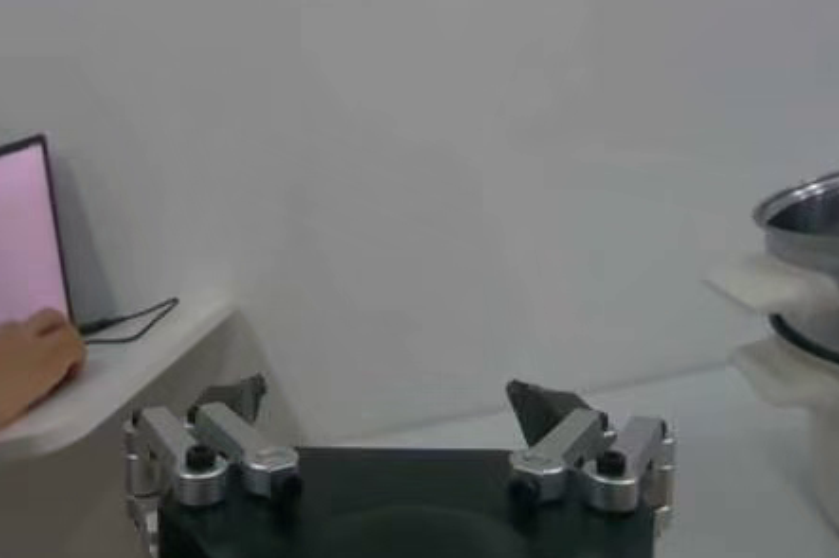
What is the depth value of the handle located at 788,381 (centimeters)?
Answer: around 37.1 cm
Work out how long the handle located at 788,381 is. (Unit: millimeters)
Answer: around 71 mm
